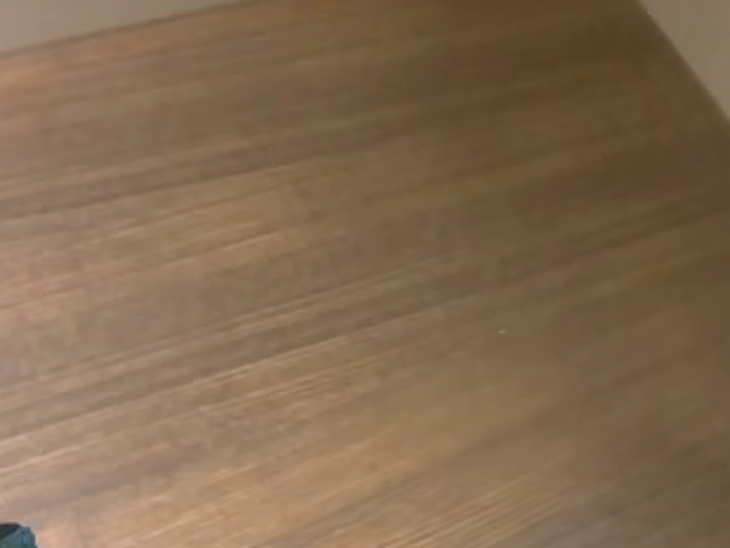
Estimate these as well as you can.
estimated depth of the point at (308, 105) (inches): 19.7
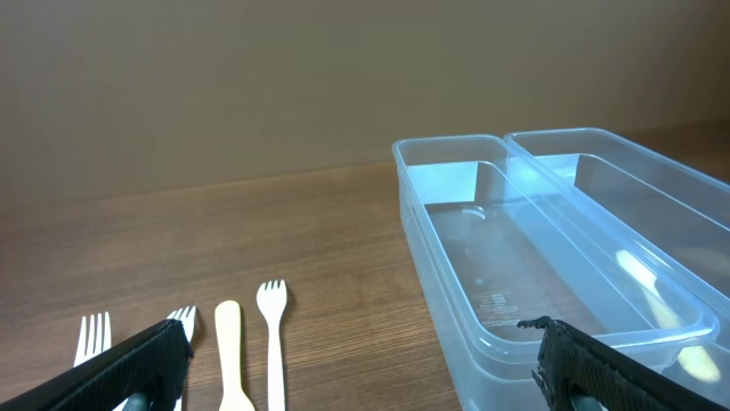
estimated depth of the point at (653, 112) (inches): 28.7
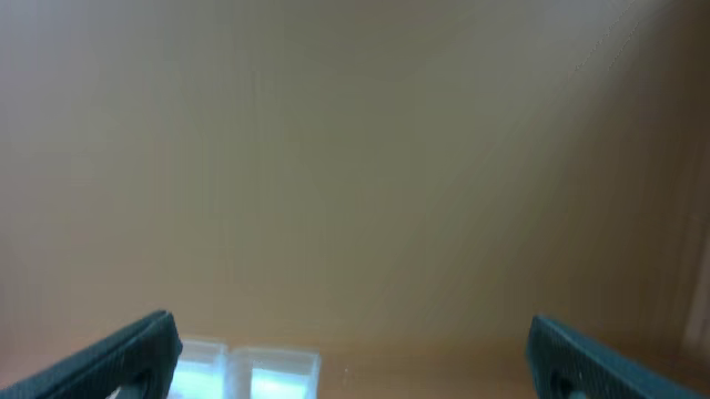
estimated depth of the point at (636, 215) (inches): 24.2
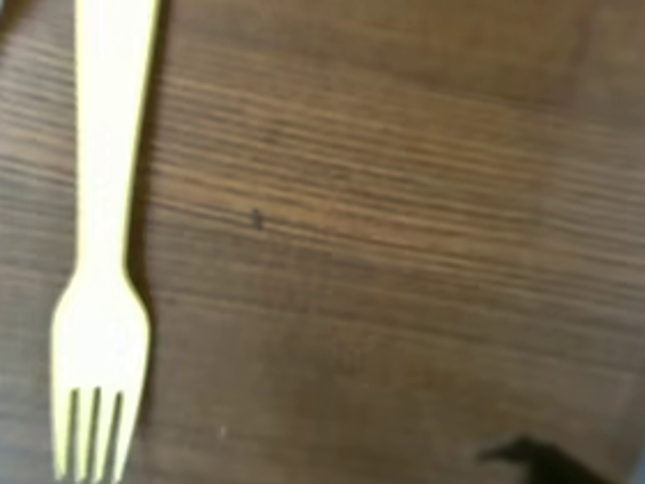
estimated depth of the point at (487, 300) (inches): 8.4
